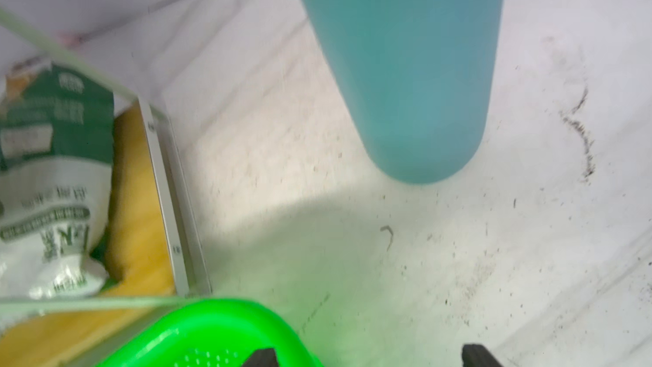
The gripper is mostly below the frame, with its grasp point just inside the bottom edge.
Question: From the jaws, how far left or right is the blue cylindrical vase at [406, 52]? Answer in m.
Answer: right 0.014 meters

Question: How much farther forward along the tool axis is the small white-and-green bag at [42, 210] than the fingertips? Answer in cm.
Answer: about 13.8 centimeters

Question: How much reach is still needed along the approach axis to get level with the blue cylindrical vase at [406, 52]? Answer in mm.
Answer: about 60 millimeters

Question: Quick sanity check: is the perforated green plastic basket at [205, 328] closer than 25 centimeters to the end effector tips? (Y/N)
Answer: Y

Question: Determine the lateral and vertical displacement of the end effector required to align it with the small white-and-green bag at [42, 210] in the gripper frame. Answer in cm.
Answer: left 25.8 centimeters and down 2.7 centimeters

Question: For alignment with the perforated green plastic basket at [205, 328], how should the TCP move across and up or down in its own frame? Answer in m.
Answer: left 0.086 meters and down 0.041 meters

